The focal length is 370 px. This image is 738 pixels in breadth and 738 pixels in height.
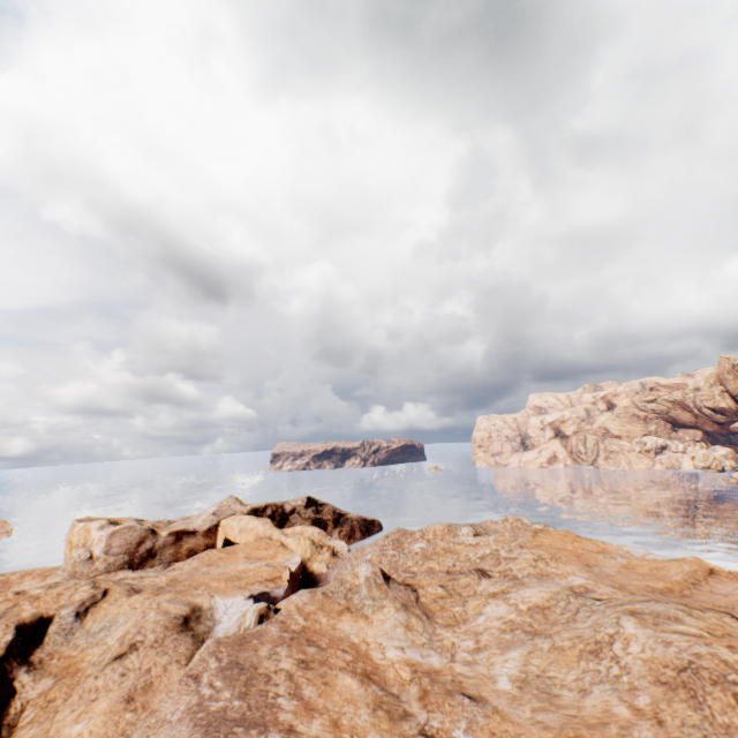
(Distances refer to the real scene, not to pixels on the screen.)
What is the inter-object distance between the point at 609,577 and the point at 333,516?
2150 inches

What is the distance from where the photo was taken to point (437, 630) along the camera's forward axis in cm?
2228

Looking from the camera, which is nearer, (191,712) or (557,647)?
(191,712)

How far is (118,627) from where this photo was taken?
24.4 meters

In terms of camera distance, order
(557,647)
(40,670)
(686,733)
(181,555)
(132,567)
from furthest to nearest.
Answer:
(181,555)
(132,567)
(40,670)
(557,647)
(686,733)

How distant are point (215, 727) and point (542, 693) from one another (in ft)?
44.3

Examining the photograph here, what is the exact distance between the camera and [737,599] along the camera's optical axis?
22.2 m

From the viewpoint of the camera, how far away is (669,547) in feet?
208

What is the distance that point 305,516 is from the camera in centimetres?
6856

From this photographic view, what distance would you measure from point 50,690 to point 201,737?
13966mm

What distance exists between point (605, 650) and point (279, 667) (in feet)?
49.4

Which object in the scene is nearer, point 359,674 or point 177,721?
point 177,721

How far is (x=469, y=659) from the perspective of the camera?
62.4 ft

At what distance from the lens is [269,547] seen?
144 ft

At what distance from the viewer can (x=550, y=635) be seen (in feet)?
62.9

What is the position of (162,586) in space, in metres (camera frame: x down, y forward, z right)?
(19.73, 33.50, -18.79)

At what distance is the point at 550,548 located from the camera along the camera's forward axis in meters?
30.4

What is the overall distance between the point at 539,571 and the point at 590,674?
11895 mm

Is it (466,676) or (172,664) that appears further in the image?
(172,664)

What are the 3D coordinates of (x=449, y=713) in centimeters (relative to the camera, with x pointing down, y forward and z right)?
(1442, 1546, 336)

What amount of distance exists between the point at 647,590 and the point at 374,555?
2333 centimetres

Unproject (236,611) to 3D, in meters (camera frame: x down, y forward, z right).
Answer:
(15.05, 22.88, -8.18)

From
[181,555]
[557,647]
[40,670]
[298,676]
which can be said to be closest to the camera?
[298,676]
